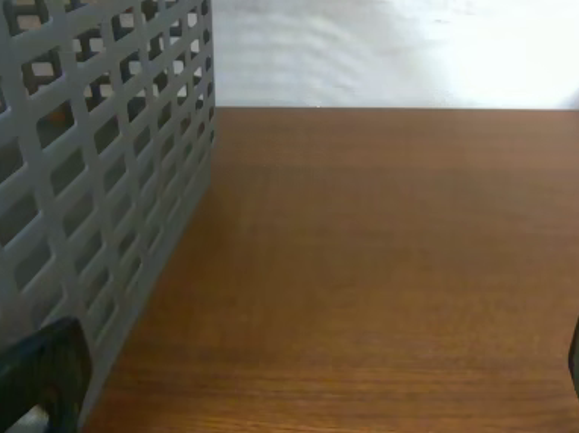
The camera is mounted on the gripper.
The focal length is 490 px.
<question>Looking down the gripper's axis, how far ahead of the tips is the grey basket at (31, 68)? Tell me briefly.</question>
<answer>Looks like 11.2 cm.</answer>
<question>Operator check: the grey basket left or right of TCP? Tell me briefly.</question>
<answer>That's left.</answer>
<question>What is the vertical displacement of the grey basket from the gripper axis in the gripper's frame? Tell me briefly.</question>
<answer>Around 2.4 cm up, I think.</answer>
